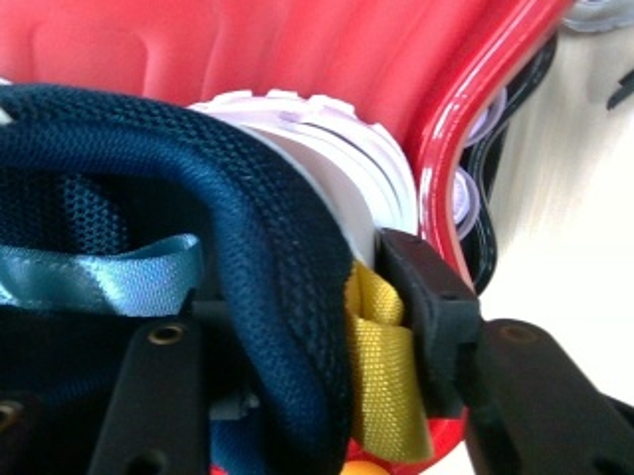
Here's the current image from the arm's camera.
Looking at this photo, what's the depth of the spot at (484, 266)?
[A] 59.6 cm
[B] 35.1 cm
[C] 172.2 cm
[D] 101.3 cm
B

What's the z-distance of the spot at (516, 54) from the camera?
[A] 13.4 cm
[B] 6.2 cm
A

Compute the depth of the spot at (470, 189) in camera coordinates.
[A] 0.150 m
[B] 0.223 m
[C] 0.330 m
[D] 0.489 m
C

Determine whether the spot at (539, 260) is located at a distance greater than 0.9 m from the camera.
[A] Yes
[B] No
B

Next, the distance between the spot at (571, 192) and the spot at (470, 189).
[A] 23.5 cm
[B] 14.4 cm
B

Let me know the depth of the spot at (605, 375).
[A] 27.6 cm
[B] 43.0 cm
B

